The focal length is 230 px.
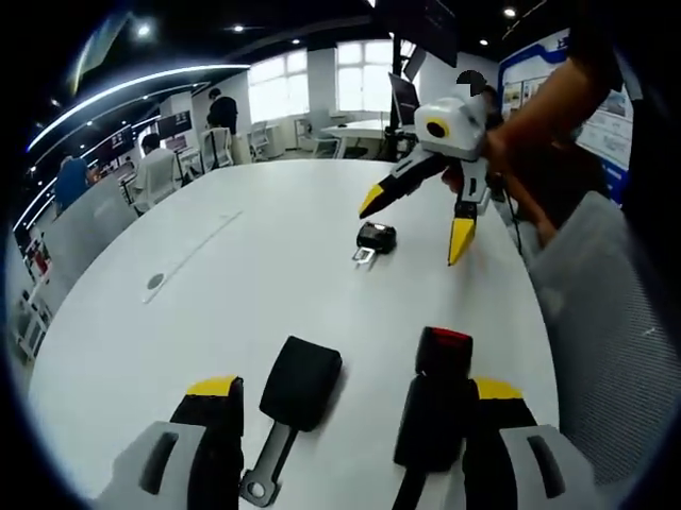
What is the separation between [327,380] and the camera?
0.16 meters

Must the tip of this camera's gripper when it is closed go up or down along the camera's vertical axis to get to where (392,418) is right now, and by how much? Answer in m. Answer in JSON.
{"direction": "down", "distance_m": 0.062}

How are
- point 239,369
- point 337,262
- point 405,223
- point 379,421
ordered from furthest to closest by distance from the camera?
point 405,223 > point 337,262 > point 239,369 > point 379,421

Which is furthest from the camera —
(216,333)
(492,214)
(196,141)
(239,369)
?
(196,141)

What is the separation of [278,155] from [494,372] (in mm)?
4820

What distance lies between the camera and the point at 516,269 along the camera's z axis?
28.7cm

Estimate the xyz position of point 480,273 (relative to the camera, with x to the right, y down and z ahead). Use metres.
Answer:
(0.181, 0.000, 0.283)

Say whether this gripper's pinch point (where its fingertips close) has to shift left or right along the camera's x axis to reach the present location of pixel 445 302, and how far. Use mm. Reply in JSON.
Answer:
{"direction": "right", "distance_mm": 106}

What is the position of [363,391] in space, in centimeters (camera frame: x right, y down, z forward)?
(0.9, 10.3, 17.8)

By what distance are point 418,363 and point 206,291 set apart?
0.28m

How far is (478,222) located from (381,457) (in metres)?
0.42

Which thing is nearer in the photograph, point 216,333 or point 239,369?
point 239,369

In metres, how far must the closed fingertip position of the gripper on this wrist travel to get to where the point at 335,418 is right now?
0.08

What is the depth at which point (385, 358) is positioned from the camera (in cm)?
20.1

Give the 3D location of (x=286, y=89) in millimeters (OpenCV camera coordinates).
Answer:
(-1363, -3811, 3348)

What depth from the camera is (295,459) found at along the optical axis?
0.13m

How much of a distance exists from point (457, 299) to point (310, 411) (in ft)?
0.67

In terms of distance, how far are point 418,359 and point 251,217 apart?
1.359ft

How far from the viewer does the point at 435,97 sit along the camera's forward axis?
2810mm

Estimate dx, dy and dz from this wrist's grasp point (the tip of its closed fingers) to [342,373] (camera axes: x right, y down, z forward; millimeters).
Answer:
(-13, 32, 76)

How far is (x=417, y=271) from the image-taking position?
11.41 inches

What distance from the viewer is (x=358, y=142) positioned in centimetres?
227.3

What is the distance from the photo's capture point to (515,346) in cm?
19.4

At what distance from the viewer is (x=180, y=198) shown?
2.057 feet

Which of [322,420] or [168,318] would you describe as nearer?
[322,420]

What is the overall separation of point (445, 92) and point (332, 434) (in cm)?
441.2

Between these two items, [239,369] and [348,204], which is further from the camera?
[348,204]
